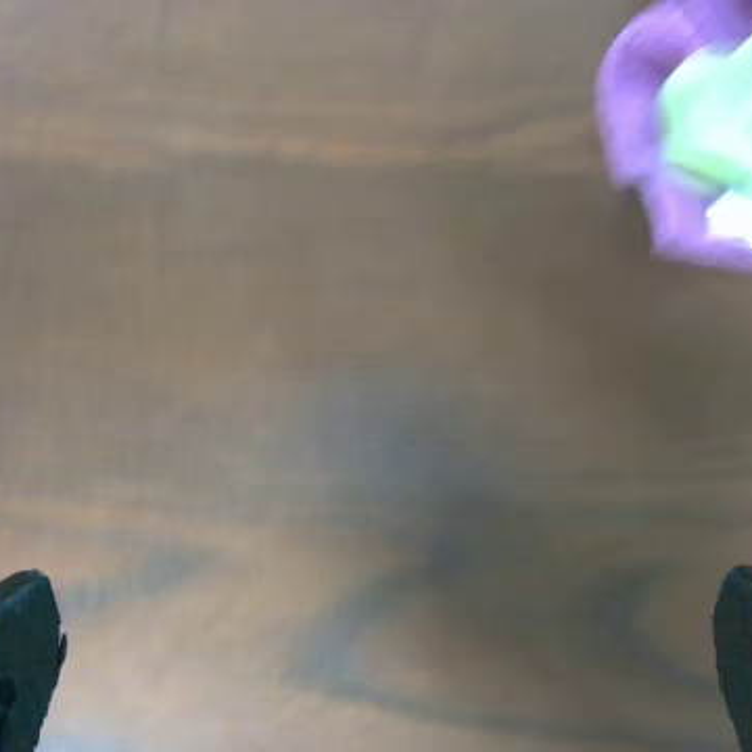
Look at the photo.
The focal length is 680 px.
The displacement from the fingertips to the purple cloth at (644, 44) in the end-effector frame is 12.0 centimetres right, 8.0 centimetres up and 27.0 centimetres forward.
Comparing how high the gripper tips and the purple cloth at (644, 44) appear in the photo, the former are lower.
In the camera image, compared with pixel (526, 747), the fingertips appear higher.
